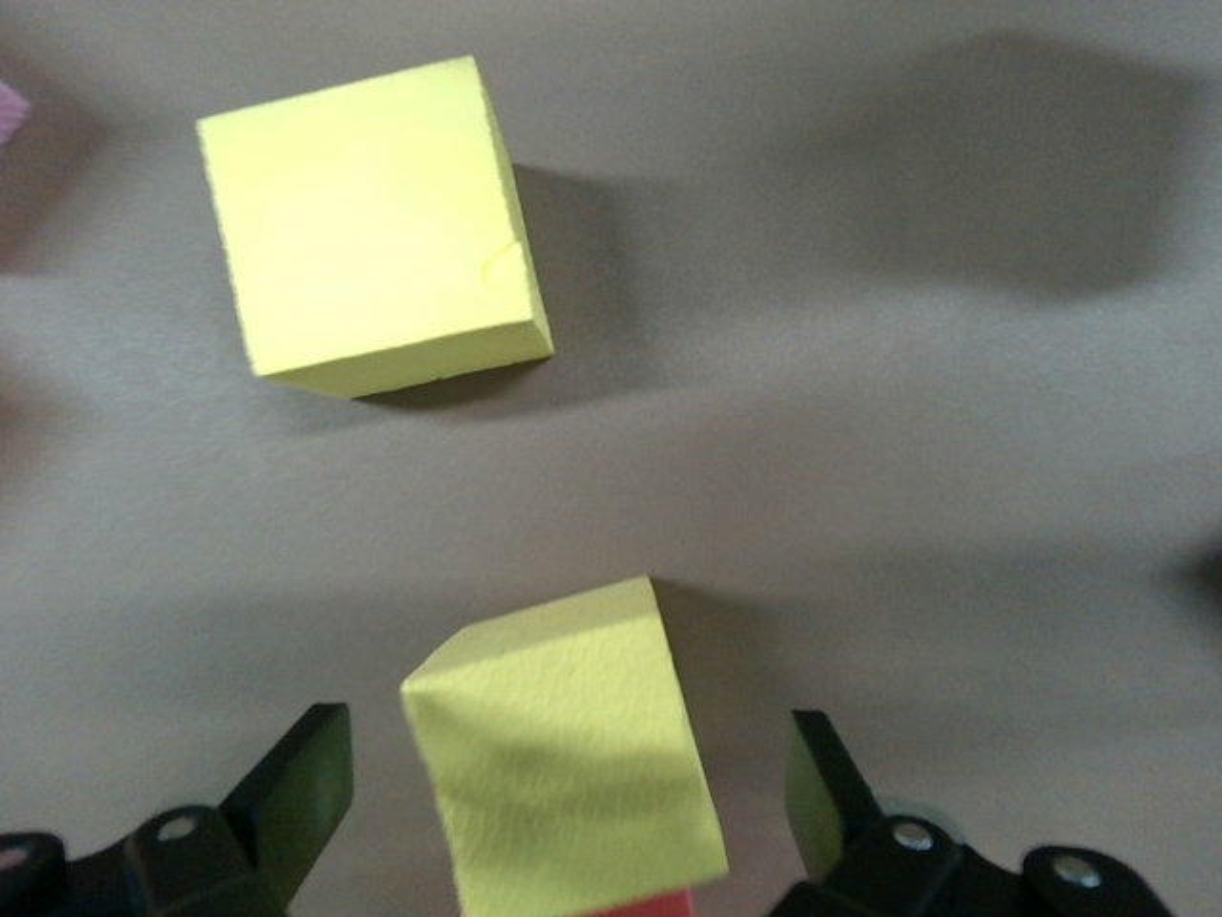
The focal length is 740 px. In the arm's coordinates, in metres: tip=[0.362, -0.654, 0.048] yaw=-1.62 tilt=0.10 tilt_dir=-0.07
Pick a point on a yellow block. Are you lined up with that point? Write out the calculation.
Yellow block: pixel (548, 717)
Where the gripper would land: (570, 746)
Offset right in the image ≈ -0.004 m
Offset up in the image ≈ 0.009 m
Image right, in the arm's axes = (cos(yaw), sin(yaw)) = (cos(-1.62), sin(-1.62)) = (-0.049, -0.999)
Image up, in the arm's axes = (-sin(yaw), cos(yaw)) = (0.999, -0.049)
Move = offset right * image right + offset up * image up = -0.004 * (-0.049, -0.999) + 0.009 * (0.999, -0.049) = (0.009, 0.004) m
New position = tip + move = (0.362, -0.654) + (0.009, 0.004) = (0.371, -0.650) m
Distance to move = sqrt(0.009^2 + 0.004^2) = 0.010 m
Lined up (within 0.02 m)? 0.010 < 0.02, so yes
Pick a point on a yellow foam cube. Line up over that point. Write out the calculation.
Yellow foam cube: pixel (367, 195)
Where the gripper would land: (570, 746)
Offset right in the image ≈ -0.041 m
Offset up in the image ≈ 0.123 m
Image right, in the arm's axes = (cos(yaw), sin(yaw)) = (cos(-1.62), sin(-1.62)) = (-0.049, -0.999)
Image up, in the arm's axes = (-sin(yaw), cos(yaw)) = (0.999, -0.049)
Move = offset right * image right + offset up * image up = -0.041 * (-0.049, -0.999) + 0.123 * (0.999, -0.049) = (0.125, 0.035) m
New position = tip + move = (0.362, -0.654) + (0.125, 0.035) = (0.487, -0.619) m
Distance to move = sqrt(0.125^2 + 0.035^2) = 0.130 m
Lined up already (within 0.02 m)? 0.130 >= 0.02, so no
